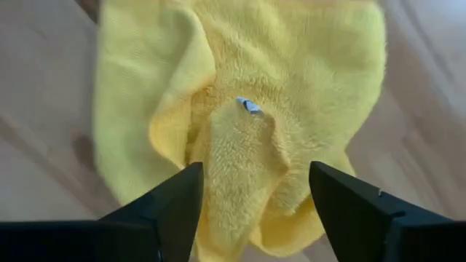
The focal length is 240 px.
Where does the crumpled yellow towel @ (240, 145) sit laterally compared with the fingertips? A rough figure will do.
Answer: left 1 cm
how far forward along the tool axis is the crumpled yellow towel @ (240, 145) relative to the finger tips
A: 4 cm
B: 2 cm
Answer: A
